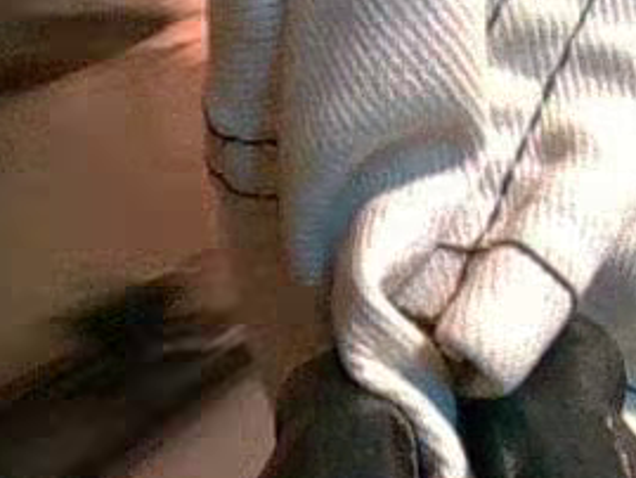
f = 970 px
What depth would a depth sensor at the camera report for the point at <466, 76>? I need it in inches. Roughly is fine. The point at <466, 76> sits about 3 inches away.
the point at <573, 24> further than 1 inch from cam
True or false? true
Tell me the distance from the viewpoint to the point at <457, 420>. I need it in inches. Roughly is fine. Approximately 3 inches.
